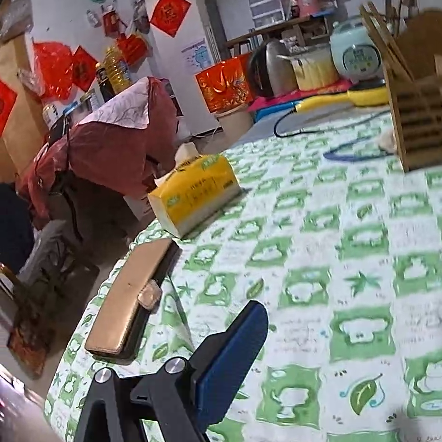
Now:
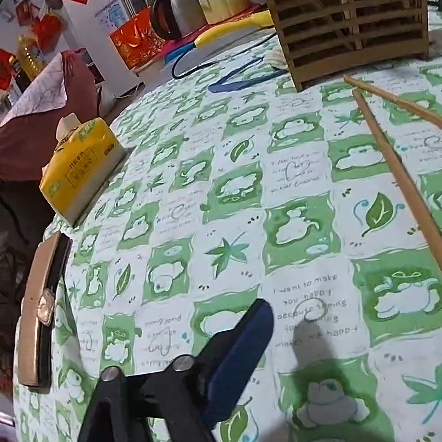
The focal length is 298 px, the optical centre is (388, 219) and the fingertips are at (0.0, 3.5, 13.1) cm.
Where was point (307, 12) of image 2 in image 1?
[419, 111]
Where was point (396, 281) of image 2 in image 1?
out of view
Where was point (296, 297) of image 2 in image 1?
[419, 312]
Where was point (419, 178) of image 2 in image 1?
out of view
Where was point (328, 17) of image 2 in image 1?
[434, 118]
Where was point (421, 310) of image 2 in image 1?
out of view
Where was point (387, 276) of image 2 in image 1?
out of view
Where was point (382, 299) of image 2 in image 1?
out of view
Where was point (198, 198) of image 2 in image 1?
[331, 240]
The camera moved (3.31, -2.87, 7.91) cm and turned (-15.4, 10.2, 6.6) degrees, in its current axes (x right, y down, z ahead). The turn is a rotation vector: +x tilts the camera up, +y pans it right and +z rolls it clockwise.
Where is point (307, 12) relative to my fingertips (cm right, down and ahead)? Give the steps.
In image 1: (419, 111)
Lens distortion: too large to triangulate
Depth by eye ≈ 20.5 cm
Right of the camera ≈ -7.0 cm
Down from the camera ≈ -17.9 cm
Offset = (right, down, depth) - fingertips = (-7.0, -17.9, 20.5) - (0.0, 3.5, 13.1) = (-7.0, -21.4, 7.4) cm
Is that point where the fingertips would close? no
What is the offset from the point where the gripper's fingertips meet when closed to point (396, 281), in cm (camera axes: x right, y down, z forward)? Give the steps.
In image 1: out of view, so can't triangulate
Depth by eye ≈ 13.4 cm
Right of the camera = (x - centre x) * depth / focal length = (396 - 388) * 13.4 / 298 = 0.4 cm
Down from the camera = (y - centre y) * depth / focal length = (281 - 219) * 13.4 / 298 = 2.8 cm
Offset = (right, down, depth) - fingertips = (0.4, 2.8, 13.4) - (0.0, 3.5, 13.1) = (0.4, -0.7, 0.3) cm
Is that point where the fingertips would close? maybe
